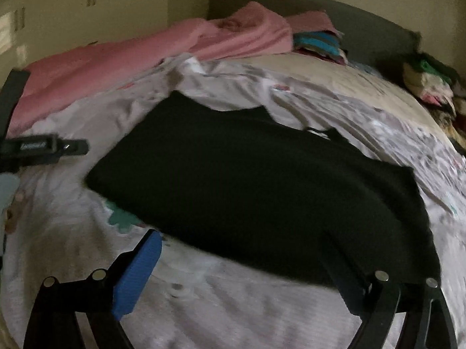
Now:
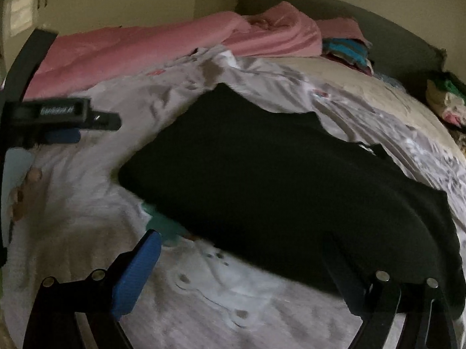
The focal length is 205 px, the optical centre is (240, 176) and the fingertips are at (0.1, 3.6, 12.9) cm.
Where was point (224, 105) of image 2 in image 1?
[177, 110]
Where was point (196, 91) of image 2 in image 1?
[154, 100]
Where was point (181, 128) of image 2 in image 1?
[139, 135]
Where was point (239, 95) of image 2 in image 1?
[191, 100]
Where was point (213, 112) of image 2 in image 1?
[166, 118]
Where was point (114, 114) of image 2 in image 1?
[81, 140]
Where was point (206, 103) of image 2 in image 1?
[161, 110]
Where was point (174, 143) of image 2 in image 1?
[130, 148]
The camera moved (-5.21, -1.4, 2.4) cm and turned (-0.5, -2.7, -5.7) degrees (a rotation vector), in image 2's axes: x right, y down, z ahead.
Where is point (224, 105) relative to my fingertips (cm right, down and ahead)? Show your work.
In image 1: (177, 110)
Lens distortion: too large to triangulate
Estimated depth ≈ 28.2 cm
Right of the camera ≈ -2.4 cm
Down from the camera ≈ -10.3 cm
Offset = (right, down, depth) - fingertips = (-2.4, -10.3, 28.2) - (0.1, 3.6, 12.9) = (-2.5, -13.9, 15.3) cm
Between the fingers? no
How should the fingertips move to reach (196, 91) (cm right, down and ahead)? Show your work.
In image 1: (154, 100)
Lens distortion: too large to triangulate
Estimated depth ≈ 31.0 cm
Right of the camera ≈ -7.2 cm
Down from the camera ≈ -14.1 cm
Offset = (right, down, depth) - fingertips = (-7.2, -14.1, 31.0) - (0.1, 3.6, 12.9) = (-7.3, -17.7, 18.1) cm
Between the fingers? no
